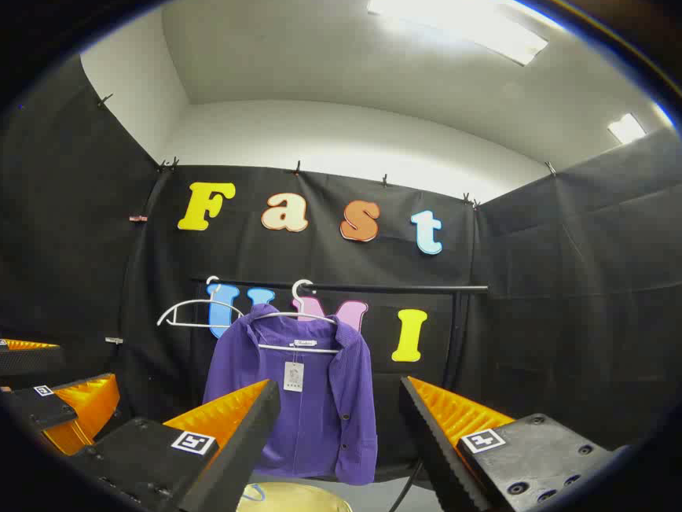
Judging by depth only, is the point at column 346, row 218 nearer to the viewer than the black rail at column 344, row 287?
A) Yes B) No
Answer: B
